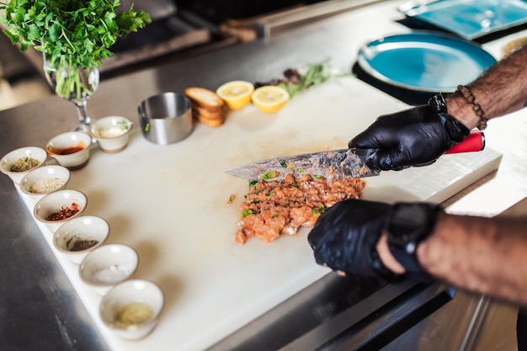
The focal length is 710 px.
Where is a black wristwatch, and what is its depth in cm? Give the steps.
Position in the image: (410, 233)
Endpoints: (406, 274), (414, 203)
Span in the image = √((414 - 406)² + (274 - 203)²) = 71 px
True span ≈ 7.7 cm
Distance = focal length × true span / span in the image = 710 × 7.7 / 71 = 77.0 cm
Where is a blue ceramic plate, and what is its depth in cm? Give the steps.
Position in the image: (424, 61)
Endpoints: (359, 58), (495, 61)
Span in the image = √((495 - 359)² + (61 - 58)²) = 136 px
True span ≈ 24.6 cm
Distance = focal length × true span / span in the image = 710 × 24.6 / 136 = 128.4 cm
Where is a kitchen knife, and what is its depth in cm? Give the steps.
Position in the image: (331, 162)
Endpoints: (227, 172), (482, 145)
Span in the image = √((482 - 227)² + (172 - 145)²) = 256 px
True span ≈ 35.1 cm
Distance = focal length × true span / span in the image = 710 × 35.1 / 256 = 97.3 cm
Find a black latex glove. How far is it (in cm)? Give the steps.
Position in the image: (411, 136)
Endpoints: (349, 146), (460, 122)
Span in the image = √((460 - 349)² + (146 - 122)²) = 114 px
True span ≈ 15.3 cm
Distance = focal length × true span / span in the image = 710 × 15.3 / 114 = 95.3 cm
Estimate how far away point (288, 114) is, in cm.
113.4
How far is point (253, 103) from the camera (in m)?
1.156
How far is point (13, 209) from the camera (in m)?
0.975
